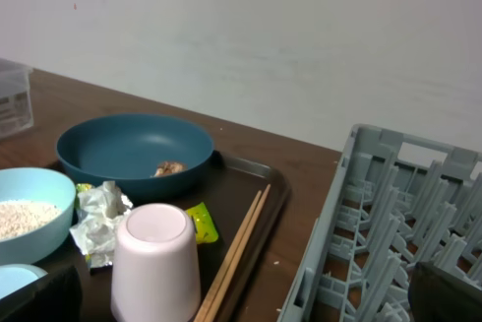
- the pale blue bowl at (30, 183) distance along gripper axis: 23 cm
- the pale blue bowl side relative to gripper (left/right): Left
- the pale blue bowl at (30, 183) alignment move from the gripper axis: Left by 23 cm and down by 8 cm
